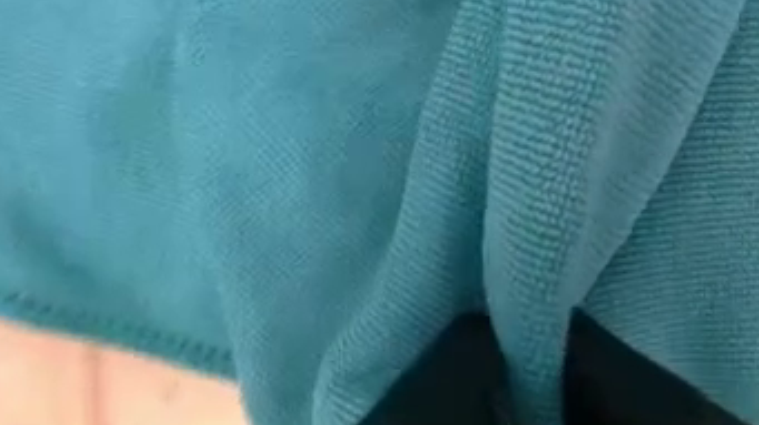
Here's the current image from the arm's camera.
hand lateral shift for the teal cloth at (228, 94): left 4.7 centimetres
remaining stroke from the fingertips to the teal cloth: 1.8 centimetres
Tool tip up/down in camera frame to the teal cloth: up
